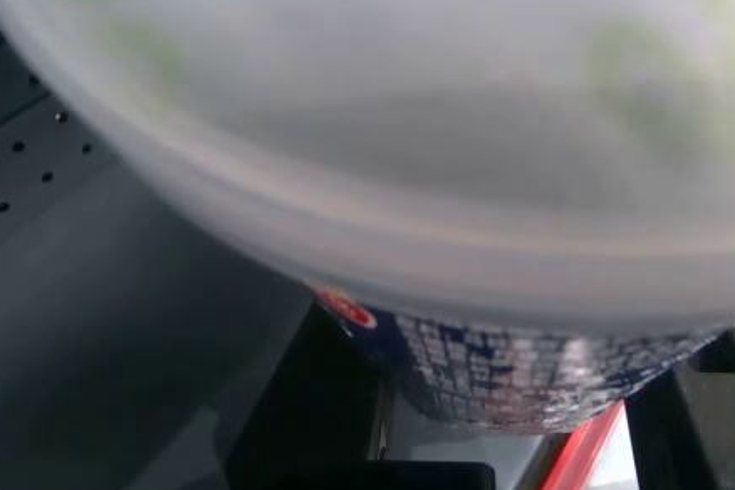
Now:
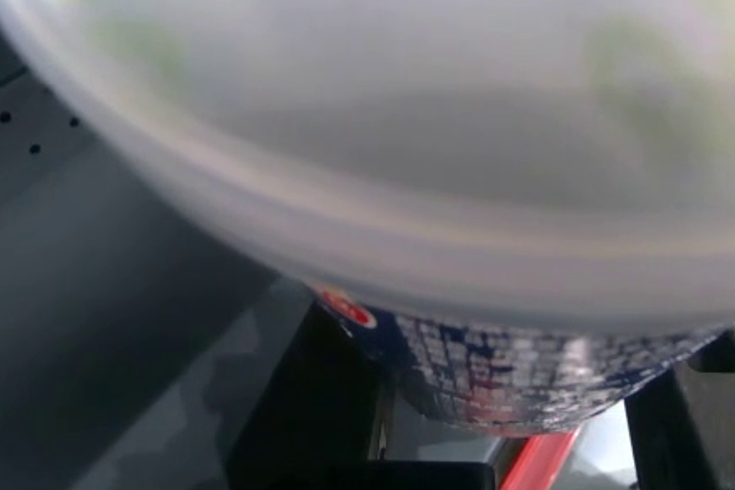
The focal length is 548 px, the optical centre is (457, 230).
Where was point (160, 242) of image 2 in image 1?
[173, 271]
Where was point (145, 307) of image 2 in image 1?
[159, 339]
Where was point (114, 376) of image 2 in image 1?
[130, 411]
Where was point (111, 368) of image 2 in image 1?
[127, 402]
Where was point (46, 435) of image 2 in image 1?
[62, 473]
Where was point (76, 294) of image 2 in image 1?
[90, 326]
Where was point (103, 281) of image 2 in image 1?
[116, 312]
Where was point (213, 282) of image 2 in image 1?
[228, 313]
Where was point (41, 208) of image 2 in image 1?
[52, 237]
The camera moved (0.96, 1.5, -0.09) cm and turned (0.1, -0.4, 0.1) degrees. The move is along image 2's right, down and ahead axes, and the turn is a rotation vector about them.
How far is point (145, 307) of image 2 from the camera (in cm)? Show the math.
In image 1: (159, 339)
Lens distortion: small
Without the rotation = (159, 339) rotated by (-0.1, 0.4, -0.1) degrees = (164, 340)
Shift in y = 340 - 307 = 33 px
Pixels from centre = 340 - 230 = 110 px
Depth = (focal length * move down - pixels from centre * move ahead) / shift = (548 * 1.5 - 110 * (-0.09)) / 33 = (822 - (-9.9)) / 33 = 831.9 / 33 = 25.2 cm
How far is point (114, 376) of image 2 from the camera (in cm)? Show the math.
In image 1: (130, 411)
Lens distortion: small
Without the rotation = (130, 411) rotated by (-0.1, 0.4, -0.1) degrees = (135, 412)
Shift in y = 412 - 376 = 36 px
Pixels from centre = 412 - 230 = 182 px
Depth = (focal length * move down - pixels from centre * move ahead) / shift = (548 * 1.5 - 182 * (-0.09)) / 36 = (822 - (-16.38)) / 36 = 838.38 / 36 = 23.3 cm
